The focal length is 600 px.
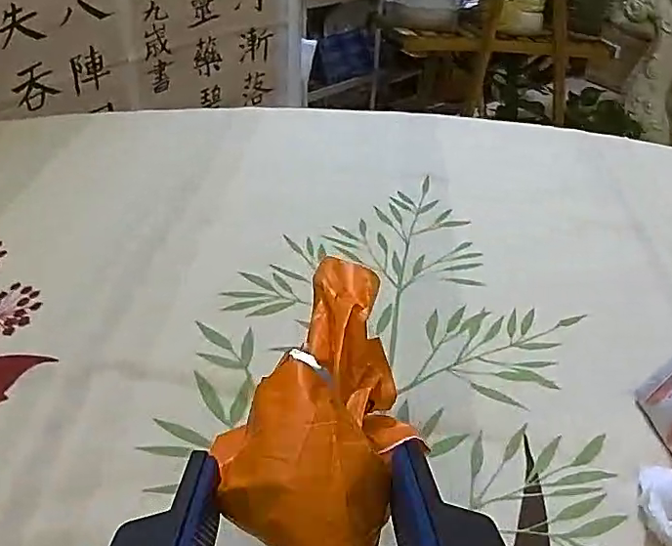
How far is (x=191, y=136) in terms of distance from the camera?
436 mm

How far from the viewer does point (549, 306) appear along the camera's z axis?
0.288 m

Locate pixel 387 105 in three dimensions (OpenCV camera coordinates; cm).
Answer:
(14.3, -46.1, 160.6)

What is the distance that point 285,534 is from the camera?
0.327 feet

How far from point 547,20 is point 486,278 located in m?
1.158

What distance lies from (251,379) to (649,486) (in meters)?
0.167

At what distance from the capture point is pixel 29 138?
444 mm

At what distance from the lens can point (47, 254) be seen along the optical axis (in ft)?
1.019

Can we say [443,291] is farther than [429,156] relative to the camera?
No

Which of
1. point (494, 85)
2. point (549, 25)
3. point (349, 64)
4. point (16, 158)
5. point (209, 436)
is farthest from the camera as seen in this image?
point (349, 64)

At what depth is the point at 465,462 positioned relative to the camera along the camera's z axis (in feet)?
0.698

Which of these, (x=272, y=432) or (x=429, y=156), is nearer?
(x=272, y=432)

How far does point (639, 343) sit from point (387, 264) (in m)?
0.136

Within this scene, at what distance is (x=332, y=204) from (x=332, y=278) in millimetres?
208

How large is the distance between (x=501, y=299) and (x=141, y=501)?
19.3 cm

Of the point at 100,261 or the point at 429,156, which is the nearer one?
the point at 100,261

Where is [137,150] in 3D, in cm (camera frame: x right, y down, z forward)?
(-14.3, -9.1, 41.5)

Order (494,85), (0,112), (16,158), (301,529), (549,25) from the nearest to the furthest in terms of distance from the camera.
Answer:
(301,529)
(16,158)
(0,112)
(549,25)
(494,85)

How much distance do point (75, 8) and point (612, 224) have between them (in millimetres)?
784

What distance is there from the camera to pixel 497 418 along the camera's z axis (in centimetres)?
23.0

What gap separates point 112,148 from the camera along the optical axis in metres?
0.420

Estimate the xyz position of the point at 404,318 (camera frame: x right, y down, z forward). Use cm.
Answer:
(3.2, 2.1, 27.7)

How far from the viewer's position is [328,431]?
0.347 feet
